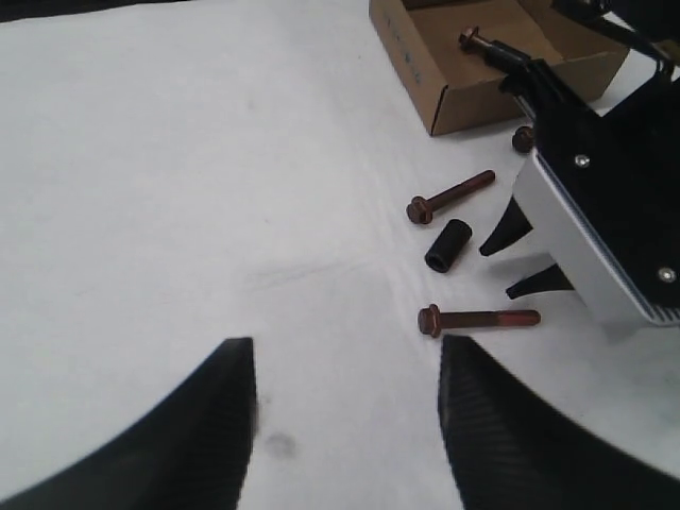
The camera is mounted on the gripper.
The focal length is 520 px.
Pixel (368, 315) has a depth from the camera of 322 millimetres.
A straight line from pixel (414, 80) to pixel (597, 186) would be 251 millimetres long.
Measured from the camera, pixel (414, 80) is 405 millimetres away.
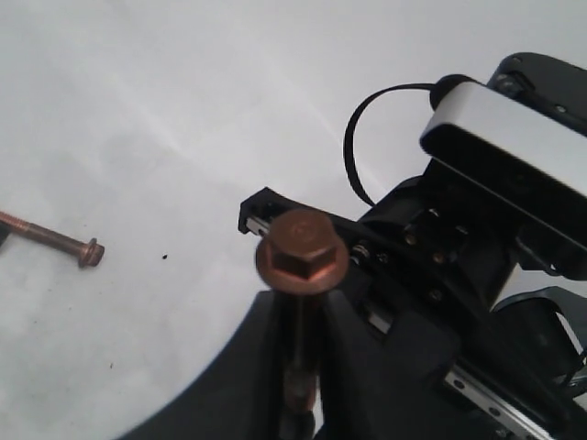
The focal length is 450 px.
Pixel (13, 236) has a depth from the camera of 272 millimetres.
A straight line from pixel (312, 320) to pixel (359, 93) would be 642 millimetres long.
Measured from the camera, pixel (312, 320) is 103 millimetres away.
